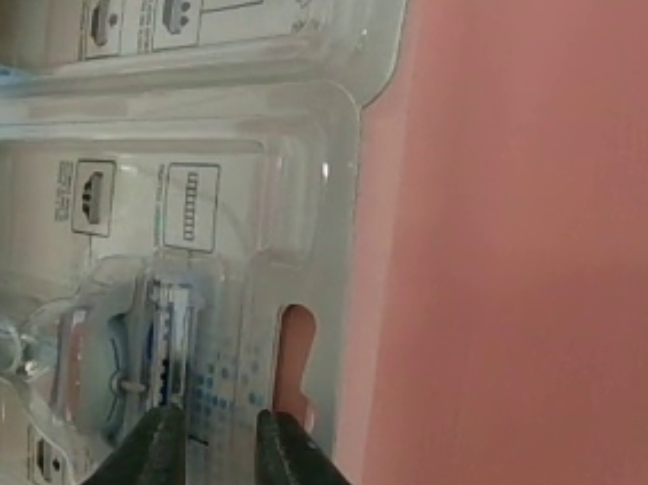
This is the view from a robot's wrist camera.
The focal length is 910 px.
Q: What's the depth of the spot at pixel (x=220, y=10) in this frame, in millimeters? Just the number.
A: 172
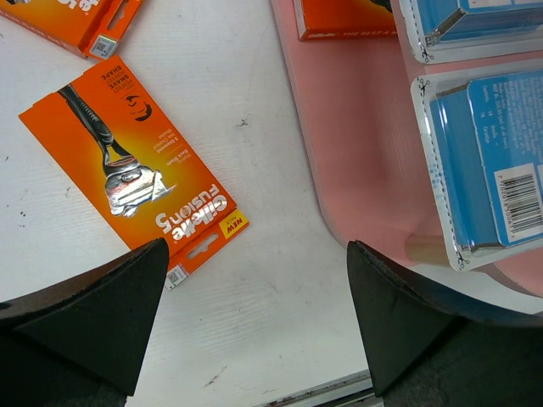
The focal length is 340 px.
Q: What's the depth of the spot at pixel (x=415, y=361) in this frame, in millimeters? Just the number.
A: 80
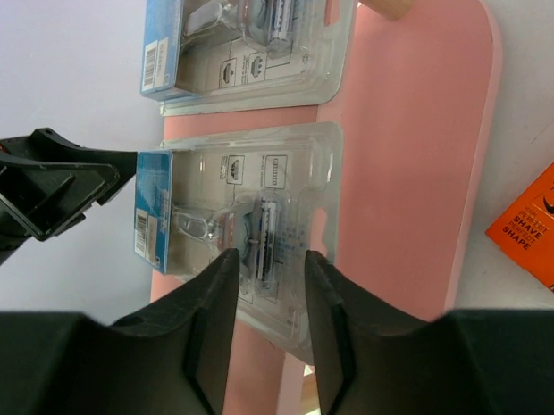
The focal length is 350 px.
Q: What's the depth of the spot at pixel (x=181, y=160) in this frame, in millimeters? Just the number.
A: 234
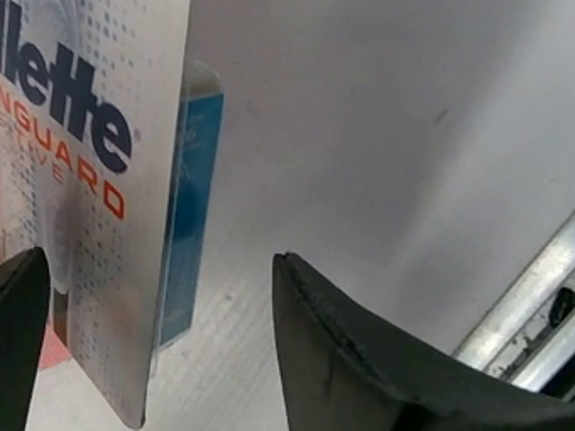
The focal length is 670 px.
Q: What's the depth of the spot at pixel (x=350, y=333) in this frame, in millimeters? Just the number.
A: 99
